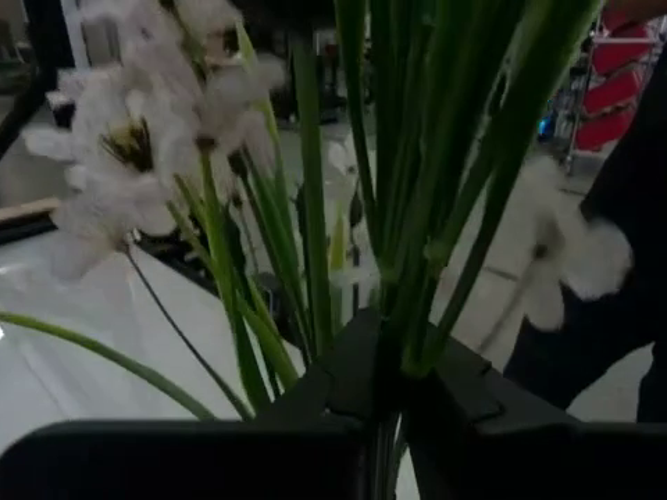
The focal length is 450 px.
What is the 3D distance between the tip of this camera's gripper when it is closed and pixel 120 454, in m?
0.080

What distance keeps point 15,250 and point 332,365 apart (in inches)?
29.19

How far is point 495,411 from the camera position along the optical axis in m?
0.060

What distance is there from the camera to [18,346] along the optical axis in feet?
1.530

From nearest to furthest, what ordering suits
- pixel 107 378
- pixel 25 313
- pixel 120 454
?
pixel 120 454, pixel 107 378, pixel 25 313

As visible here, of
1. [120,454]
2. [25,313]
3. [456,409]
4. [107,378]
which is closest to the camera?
[120,454]

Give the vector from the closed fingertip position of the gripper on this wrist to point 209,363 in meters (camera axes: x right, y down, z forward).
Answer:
(-0.136, 0.091, 0.336)

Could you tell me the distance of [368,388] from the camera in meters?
0.067

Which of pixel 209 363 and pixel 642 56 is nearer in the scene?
pixel 209 363

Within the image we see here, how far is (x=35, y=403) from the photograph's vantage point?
398 millimetres

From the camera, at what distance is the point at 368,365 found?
74mm

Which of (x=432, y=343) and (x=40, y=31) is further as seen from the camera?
(x=40, y=31)

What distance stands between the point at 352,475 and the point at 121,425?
0.062ft

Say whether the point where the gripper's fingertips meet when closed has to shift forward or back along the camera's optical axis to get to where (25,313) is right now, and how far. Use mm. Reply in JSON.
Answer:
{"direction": "forward", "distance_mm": 410}

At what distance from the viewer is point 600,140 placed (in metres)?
3.408

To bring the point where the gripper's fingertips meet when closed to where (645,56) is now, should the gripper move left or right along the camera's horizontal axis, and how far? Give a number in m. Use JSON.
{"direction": "right", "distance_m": 2.166}

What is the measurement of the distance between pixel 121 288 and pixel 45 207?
334 mm

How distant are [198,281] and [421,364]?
53.9cm

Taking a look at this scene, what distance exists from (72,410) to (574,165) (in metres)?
4.004

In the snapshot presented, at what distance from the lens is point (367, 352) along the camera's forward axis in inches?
3.15

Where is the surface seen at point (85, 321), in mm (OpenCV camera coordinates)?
(-275, 80, 507)

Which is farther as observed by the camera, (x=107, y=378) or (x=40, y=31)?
(x=40, y=31)

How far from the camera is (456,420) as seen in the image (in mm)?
65

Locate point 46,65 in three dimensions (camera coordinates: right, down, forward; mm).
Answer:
(-401, -258, 642)

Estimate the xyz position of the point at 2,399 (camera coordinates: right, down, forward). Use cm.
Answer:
(-29.2, 13.2, 40.2)

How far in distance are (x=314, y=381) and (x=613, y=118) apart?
399.3 cm

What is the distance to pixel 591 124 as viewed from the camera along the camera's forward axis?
3.450 meters
